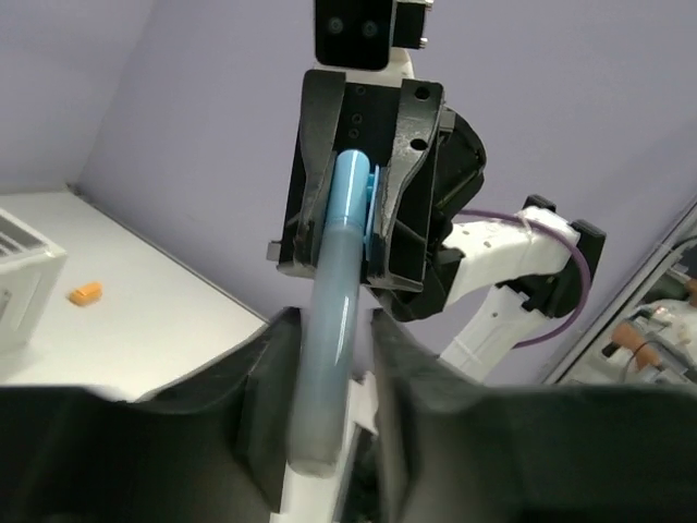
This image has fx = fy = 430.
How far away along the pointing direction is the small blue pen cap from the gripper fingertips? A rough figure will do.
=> approx. 30 millimeters
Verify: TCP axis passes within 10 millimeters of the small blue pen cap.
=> nope
